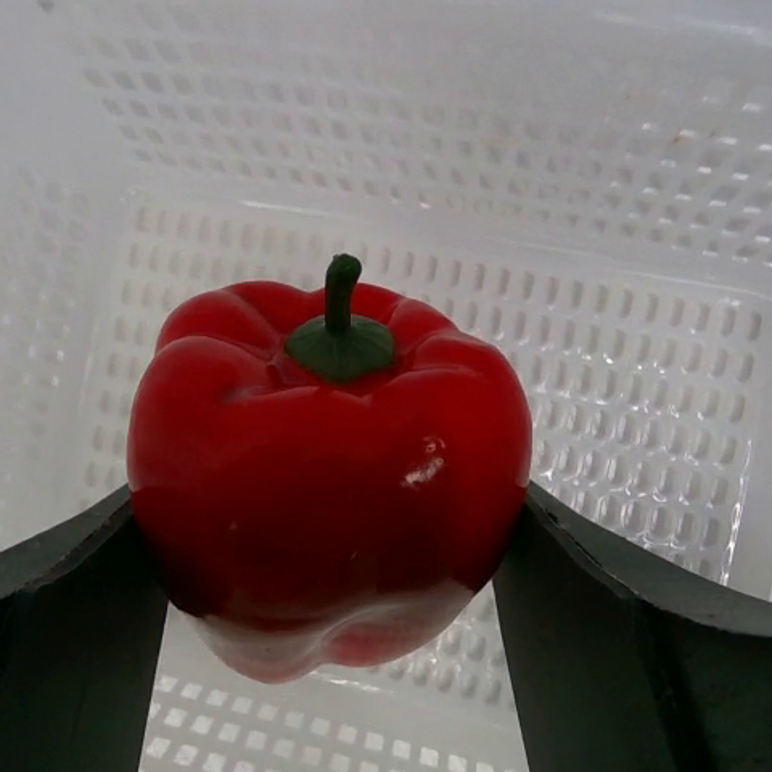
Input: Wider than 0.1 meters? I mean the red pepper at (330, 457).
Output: no
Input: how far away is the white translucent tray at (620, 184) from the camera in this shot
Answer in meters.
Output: ~0.205 meters
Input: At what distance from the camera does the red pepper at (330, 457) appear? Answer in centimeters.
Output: ~9.7 centimeters
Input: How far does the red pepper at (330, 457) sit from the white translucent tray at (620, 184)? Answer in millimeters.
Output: ~161 millimeters
